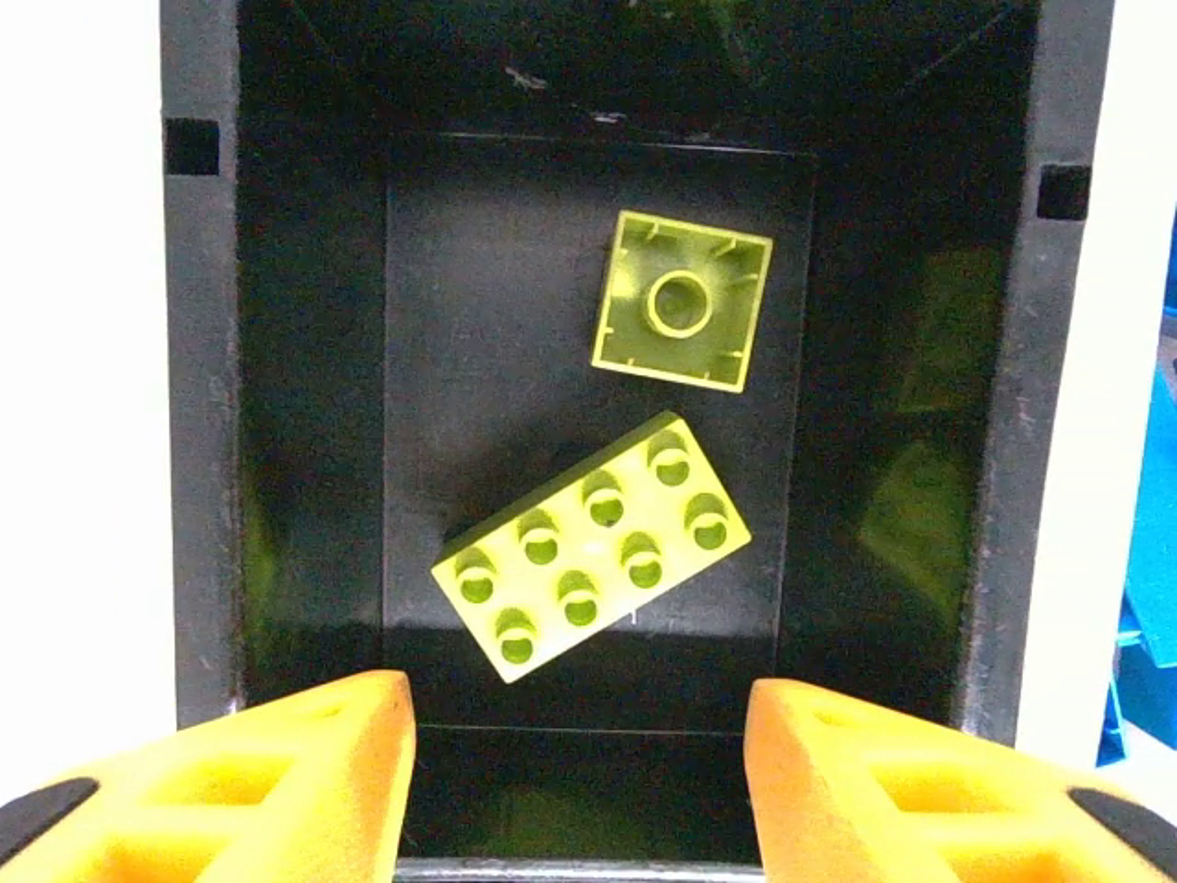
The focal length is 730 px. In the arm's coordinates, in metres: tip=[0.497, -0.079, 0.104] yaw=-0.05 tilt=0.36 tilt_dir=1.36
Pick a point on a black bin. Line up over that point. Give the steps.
Black bin: at (203, 405)
Going straight down, the gripper lands at: (563, 581)
Offset right in the image ≈ -0.051 m
Offset up in the image ≈ 0.038 m
Image right, in the arm's axes = (cos(yaw), sin(yaw)) = (cos(-0.05), sin(-0.05)) = (0.999, -0.050)
Image up, in the arm's axes = (-sin(yaw), cos(yaw)) = (0.050, 0.999)
Move = offset right × image right + offset up × image up = -0.051 × (0.999, -0.050) + 0.038 × (0.050, 0.999) = (-0.049, 0.041) m
New position = tip + move = (0.497, -0.079) + (-0.049, 0.041) = (0.448, -0.038) m
Length of the move = √((-0.049)² + 0.041²) = 0.064 m
Lined up before moving (within 0.02 m)? 0.064 ≥ 0.02, so no
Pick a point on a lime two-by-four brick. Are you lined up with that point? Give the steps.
Lime two-by-four brick: at (593, 549)
Going straight down, the gripper lands at: (563, 581)
Offset right in the image ≈ 0.006 m
Offset up in the image ≈ 0.006 m
Image right, in the arm's axes = (cos(yaw), sin(yaw)) = (cos(-0.05), sin(-0.05)) = (0.999, -0.050)
Image up, in the arm's axes = (-sin(yaw), cos(yaw)) = (0.050, 0.999)
Move = offset right × image right + offset up × image up = 0.006 × (0.999, -0.050) + 0.006 × (0.050, 0.999) = (0.006, 0.006) m
New position = tip + move = (0.497, -0.079) + (0.006, 0.006) = (0.503, -0.073) m
Length of the move = √(0.006² + 0.006²) = 0.008 m
Lined up (within 0.02 m)? 0.008 < 0.02, so yes
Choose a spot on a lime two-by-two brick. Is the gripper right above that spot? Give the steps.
Lime two-by-two brick: at (677, 300)
Going straight down, the gripper lands at: (563, 581)
Offset right in the image ≈ 0.024 m
Offset up in the image ≈ 0.059 m
Image right, in the arm's axes = (cos(yaw), sin(yaw)) = (cos(-0.05), sin(-0.05)) = (0.999, -0.050)
Image up, in the arm's axes = (-sin(yaw), cos(yaw)) = (0.050, 0.999)
Move = offset right × image right + offset up × image up = 0.024 × (0.999, -0.050) + 0.059 × (0.050, 0.999) = (0.027, 0.058) m
New position = tip + move = (0.497, -0.079) + (0.027, 0.058) = (0.524, -0.021) m
Length of the move = √(0.027² + 0.058²) = 0.064 m
Lined up (within 0.02 m)? 0.064 ≥ 0.02, so no
